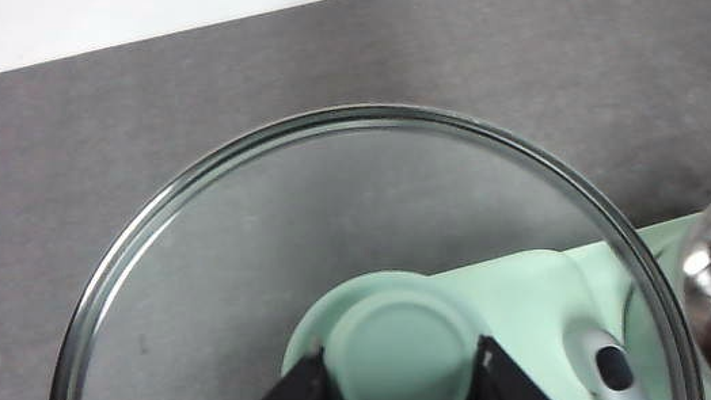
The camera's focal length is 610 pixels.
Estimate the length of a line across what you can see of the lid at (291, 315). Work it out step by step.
Actual size ≈ 15.2 cm
Endpoints: (71, 322), (676, 305)
Size in pixels = sqrt((676 - 71)^2 + (322 - 305)^2) = 605 px
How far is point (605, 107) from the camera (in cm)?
54.2
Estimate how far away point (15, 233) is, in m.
0.490
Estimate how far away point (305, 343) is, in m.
0.130
